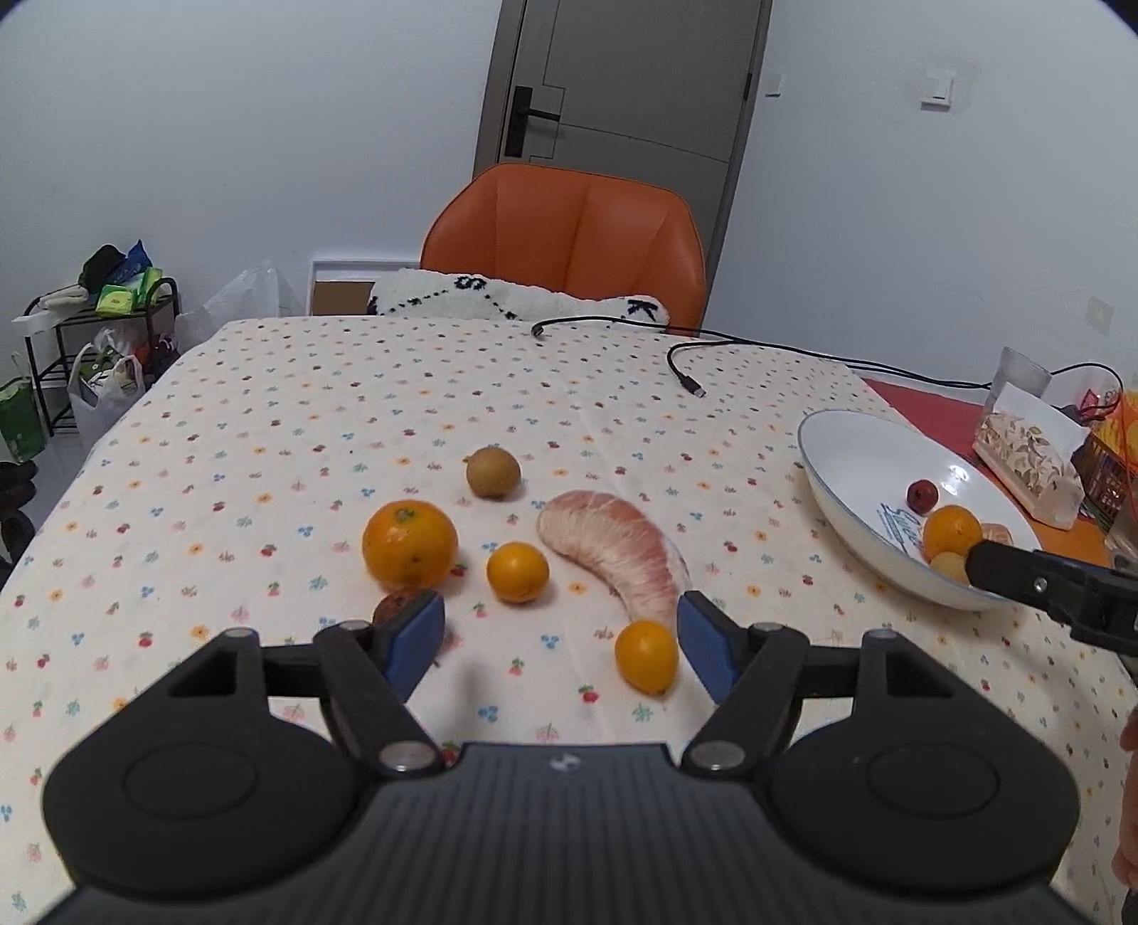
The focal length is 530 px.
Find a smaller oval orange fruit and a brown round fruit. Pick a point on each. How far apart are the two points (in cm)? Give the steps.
Smaller oval orange fruit: pixel (646, 657), depth ~ 18.3 cm
Brown round fruit: pixel (493, 469), depth ~ 26.6 cm
Difference across the image ~ 9.5 cm
Depth difference = 26.6 - 18.3 = 8.3 cm
Total distance = sqrt(difference across the image**2 + depth difference**2) = sqrt(9.5**2 + 8.3**2) = 12.6 cm
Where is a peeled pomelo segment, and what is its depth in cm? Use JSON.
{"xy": [619, 554], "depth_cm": 23.1}
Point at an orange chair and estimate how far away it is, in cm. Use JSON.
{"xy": [569, 235], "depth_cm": 86.6}
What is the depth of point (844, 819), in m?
0.04
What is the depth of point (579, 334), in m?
0.52
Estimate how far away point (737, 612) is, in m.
0.23
